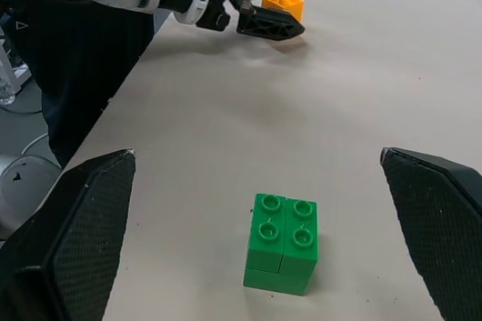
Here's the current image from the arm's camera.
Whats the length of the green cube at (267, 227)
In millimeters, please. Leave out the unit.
35
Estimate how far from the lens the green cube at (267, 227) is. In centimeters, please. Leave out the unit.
16
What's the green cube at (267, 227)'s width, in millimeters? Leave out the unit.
15
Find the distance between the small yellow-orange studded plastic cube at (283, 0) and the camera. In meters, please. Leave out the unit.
0.35
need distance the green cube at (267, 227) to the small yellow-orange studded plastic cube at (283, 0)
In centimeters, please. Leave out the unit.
25
